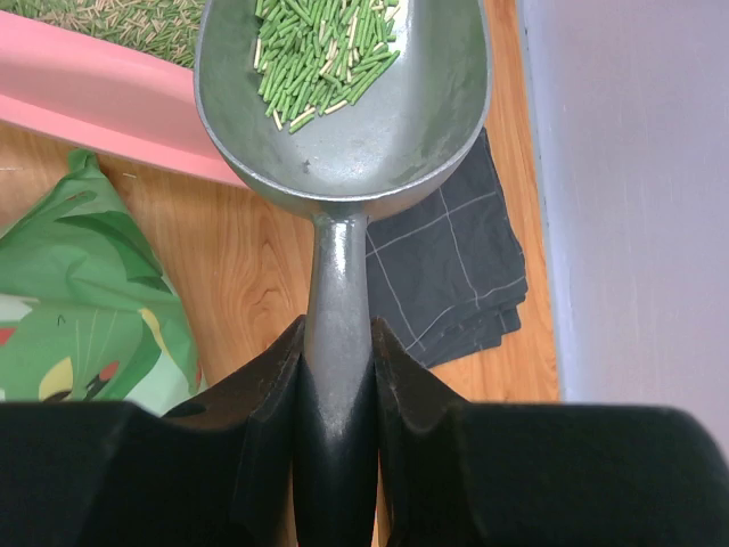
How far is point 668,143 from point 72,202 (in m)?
0.490

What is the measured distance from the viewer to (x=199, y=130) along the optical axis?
0.234m

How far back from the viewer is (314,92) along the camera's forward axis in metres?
0.149

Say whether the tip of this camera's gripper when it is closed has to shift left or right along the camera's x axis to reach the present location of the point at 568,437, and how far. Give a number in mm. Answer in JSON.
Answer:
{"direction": "right", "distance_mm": 22}

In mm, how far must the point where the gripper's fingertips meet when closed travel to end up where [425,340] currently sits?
284

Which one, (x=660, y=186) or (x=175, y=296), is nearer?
(x=175, y=296)

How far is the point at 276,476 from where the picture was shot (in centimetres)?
8.6

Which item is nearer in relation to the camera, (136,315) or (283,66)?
(283,66)

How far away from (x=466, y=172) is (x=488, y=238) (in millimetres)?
70

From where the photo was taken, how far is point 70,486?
3.2 cm

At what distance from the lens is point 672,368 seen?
17.73 inches

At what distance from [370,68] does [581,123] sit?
16.30 inches

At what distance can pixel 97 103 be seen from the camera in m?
0.217

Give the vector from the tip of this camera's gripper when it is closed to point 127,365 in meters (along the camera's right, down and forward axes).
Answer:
(-0.116, 0.030, 0.080)

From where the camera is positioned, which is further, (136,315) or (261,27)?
(136,315)

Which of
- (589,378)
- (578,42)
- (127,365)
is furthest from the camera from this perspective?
(589,378)

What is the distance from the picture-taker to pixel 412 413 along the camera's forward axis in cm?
7.2

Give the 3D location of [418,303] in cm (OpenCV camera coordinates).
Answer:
(5.4, 3.1, 41.5)

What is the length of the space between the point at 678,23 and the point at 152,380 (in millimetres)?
499

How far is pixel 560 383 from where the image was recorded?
0.558m

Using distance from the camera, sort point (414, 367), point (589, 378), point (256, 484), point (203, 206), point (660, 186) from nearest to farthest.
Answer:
point (256, 484)
point (414, 367)
point (203, 206)
point (660, 186)
point (589, 378)

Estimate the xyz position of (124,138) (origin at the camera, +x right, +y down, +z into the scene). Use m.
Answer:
(-0.132, -0.074, 0.245)

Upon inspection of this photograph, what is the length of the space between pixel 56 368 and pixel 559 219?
1.673 feet

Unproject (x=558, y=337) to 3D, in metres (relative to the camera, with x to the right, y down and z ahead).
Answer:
(0.247, 0.084, 0.551)

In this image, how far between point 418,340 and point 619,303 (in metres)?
0.243

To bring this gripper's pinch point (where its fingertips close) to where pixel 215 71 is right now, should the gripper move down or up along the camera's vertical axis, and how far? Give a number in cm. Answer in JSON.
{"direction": "up", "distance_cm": 7.6}

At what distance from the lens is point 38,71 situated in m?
0.198
